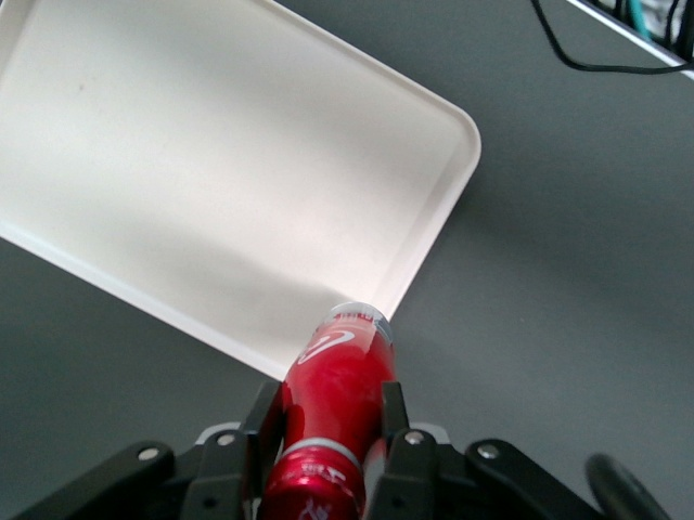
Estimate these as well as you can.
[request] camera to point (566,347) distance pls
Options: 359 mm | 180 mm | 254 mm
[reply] 359 mm
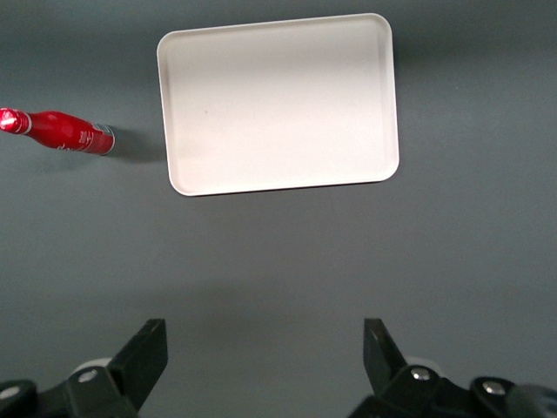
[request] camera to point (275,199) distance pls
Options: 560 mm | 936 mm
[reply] 560 mm
